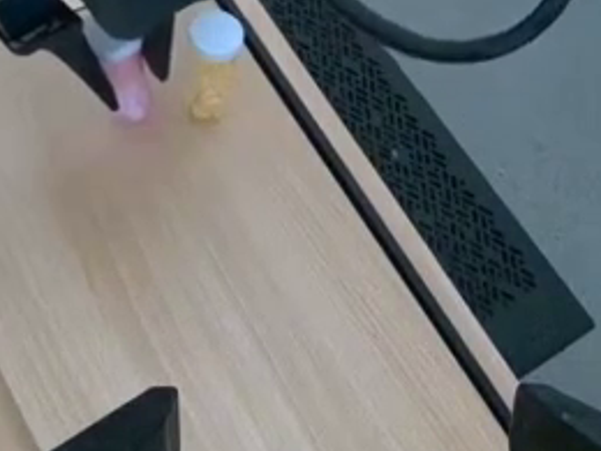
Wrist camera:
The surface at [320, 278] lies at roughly 0.390 m from the camera.
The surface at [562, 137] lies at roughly 1.659 m from the camera.
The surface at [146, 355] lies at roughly 0.354 m from the camera.
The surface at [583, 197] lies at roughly 1.597 m from the camera.
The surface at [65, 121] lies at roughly 0.400 m from the camera.
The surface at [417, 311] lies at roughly 0.392 m from the camera.
